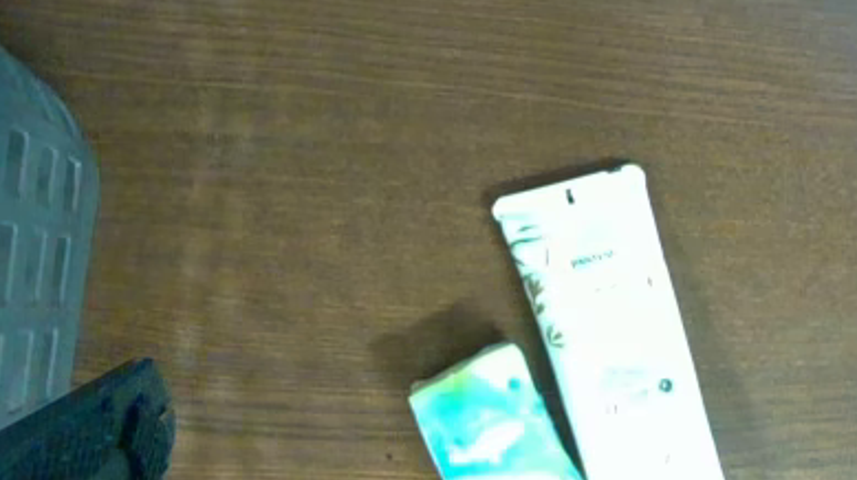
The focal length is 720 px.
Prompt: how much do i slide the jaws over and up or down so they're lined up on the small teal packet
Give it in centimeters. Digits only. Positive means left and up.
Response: [+0.8, -18.5]

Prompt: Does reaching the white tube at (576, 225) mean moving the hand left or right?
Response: right

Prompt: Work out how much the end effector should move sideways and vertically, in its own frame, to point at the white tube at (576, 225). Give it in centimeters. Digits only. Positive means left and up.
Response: [-2.2, -11.0]

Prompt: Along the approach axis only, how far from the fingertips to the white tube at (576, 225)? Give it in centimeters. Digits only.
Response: 21.3

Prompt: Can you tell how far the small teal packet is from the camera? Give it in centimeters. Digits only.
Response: 30.1

